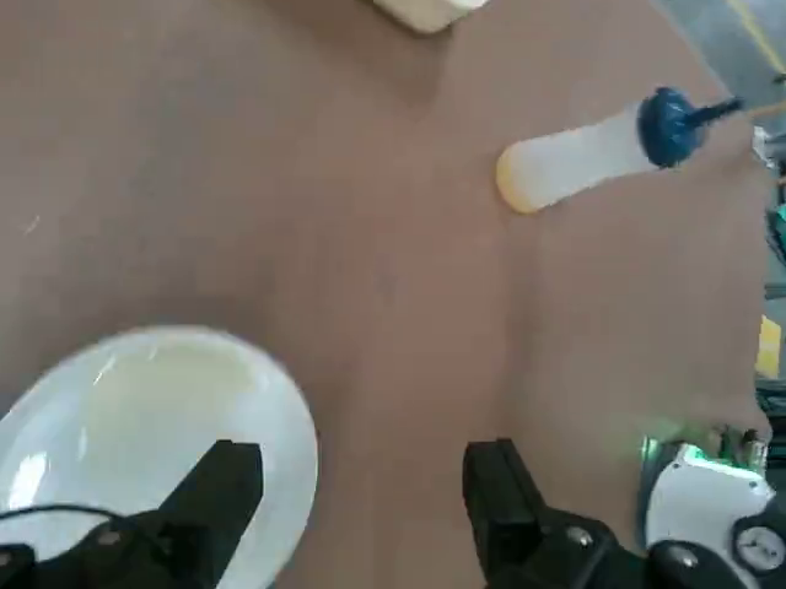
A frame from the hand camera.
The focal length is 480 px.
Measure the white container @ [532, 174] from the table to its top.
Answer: about 12.7 cm
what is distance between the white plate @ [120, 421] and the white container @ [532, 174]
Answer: about 39.0 cm
